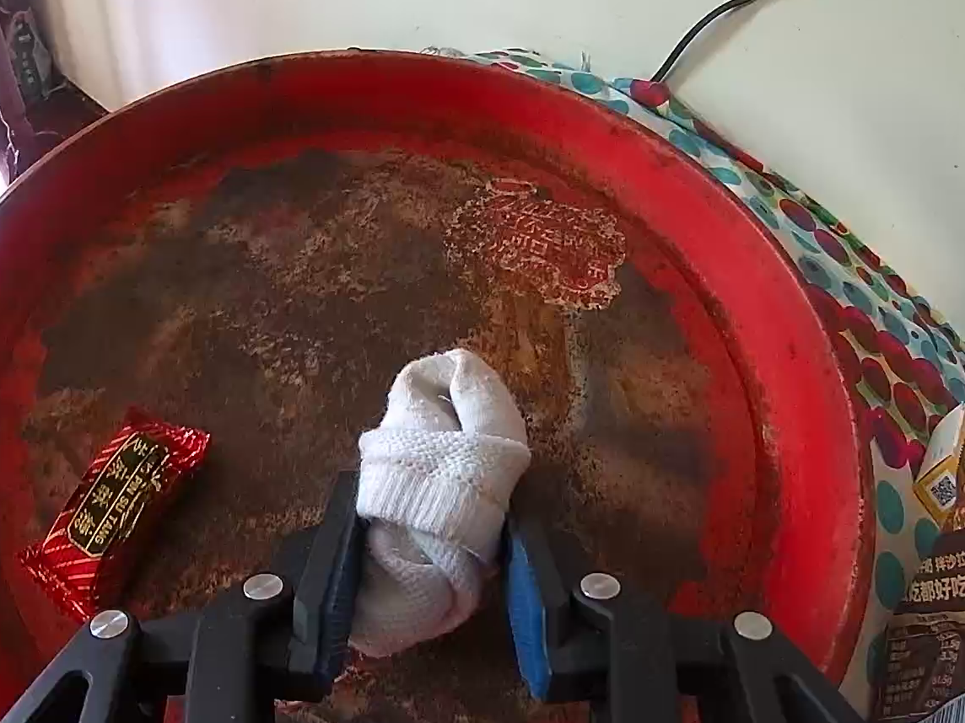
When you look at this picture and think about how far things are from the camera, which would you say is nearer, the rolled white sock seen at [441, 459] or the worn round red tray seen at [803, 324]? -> It looks like the rolled white sock is nearer.
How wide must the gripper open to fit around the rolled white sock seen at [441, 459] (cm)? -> It's about 3.1 centimeters across.
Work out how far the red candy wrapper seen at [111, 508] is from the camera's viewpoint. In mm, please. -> It's about 109 millimeters away.
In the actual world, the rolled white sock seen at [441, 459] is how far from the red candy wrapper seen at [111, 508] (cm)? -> 8.4 centimeters
